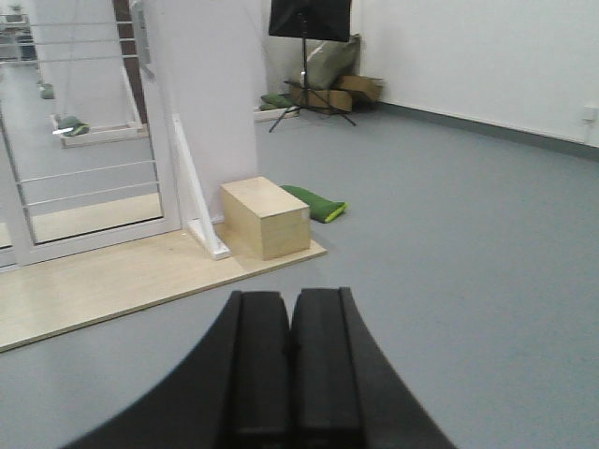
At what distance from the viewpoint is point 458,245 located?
6.832ft

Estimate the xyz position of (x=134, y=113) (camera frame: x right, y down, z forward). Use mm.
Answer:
(-672, -396, 2033)

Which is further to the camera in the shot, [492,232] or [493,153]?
[493,153]

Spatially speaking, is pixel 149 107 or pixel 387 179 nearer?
pixel 149 107

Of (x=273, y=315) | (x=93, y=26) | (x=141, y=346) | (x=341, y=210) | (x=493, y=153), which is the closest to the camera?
(x=273, y=315)

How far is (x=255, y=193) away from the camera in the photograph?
2.14 m

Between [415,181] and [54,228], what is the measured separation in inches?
78.89

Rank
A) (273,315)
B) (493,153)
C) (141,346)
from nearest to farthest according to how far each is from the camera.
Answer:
(273,315)
(141,346)
(493,153)

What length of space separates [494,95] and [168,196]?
277.0 centimetres

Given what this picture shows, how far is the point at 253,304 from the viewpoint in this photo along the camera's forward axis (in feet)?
0.47

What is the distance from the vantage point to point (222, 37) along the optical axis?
2092mm

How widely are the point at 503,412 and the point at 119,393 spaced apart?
1.04 metres

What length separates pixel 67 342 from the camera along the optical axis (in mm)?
1525

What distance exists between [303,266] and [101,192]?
0.94 m

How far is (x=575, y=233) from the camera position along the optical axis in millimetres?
2160

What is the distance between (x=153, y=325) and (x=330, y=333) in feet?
5.23

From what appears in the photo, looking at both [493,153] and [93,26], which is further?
[493,153]

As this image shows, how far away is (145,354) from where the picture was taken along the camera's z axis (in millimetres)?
1460

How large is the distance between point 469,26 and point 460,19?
4.46 inches

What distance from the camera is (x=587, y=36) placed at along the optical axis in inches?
117.22

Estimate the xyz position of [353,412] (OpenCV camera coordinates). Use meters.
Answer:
(0.013, 0.042, 0.093)

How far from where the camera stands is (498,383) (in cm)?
131.7

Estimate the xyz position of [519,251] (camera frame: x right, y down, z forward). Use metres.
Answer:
(1.007, 0.205, 2.021)
